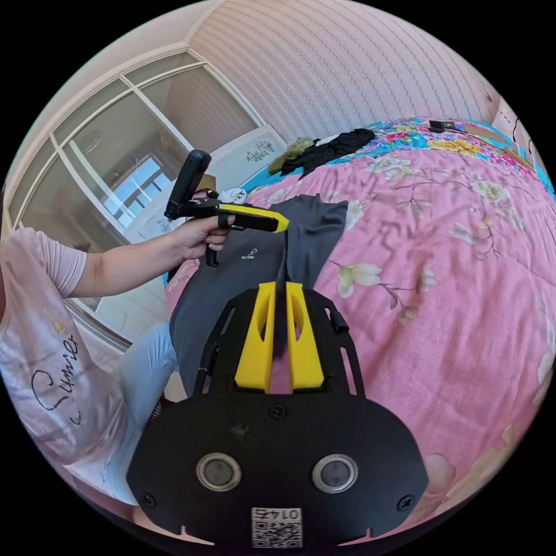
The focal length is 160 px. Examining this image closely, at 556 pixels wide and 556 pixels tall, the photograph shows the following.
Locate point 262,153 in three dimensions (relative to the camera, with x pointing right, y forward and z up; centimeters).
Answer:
(-17.1, 131.2, 130.3)

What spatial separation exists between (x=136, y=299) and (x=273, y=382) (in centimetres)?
165.2

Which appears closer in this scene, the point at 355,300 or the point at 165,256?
the point at 355,300

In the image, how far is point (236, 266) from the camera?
1.217 ft

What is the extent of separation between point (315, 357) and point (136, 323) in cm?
183.4

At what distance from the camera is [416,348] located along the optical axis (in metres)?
0.095

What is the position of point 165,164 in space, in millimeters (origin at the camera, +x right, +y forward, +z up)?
(-2536, 2488, 2659)

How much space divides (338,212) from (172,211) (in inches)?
11.09

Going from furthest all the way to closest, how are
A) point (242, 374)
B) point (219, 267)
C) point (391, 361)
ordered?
point (219, 267) > point (391, 361) > point (242, 374)

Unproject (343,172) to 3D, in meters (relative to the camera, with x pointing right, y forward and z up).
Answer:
(0.173, 0.360, 0.302)

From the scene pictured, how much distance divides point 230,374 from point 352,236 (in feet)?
0.759

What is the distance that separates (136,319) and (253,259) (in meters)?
1.619

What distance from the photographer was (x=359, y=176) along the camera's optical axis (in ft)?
1.002

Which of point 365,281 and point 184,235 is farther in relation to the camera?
point 184,235

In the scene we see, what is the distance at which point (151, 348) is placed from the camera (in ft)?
1.392

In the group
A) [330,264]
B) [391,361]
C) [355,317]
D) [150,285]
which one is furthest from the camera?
[150,285]

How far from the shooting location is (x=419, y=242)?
149 millimetres

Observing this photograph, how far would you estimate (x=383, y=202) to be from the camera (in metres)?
0.225

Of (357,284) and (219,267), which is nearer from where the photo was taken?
(357,284)

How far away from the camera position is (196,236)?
0.233 meters

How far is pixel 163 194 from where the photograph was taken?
3.147 ft

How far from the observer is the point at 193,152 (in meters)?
0.165

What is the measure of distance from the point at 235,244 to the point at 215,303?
20.4cm
